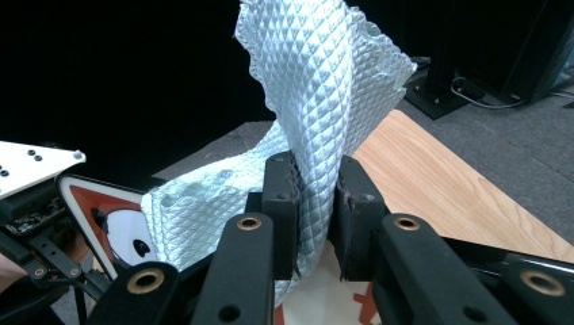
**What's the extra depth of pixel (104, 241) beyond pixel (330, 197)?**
roughly 10.3 cm

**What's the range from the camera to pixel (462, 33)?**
roughly 119.5 cm

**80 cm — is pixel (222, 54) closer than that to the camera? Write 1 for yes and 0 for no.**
0

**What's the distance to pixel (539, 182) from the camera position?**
roughly 107.0 cm

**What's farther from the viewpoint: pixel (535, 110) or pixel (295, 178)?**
pixel (535, 110)

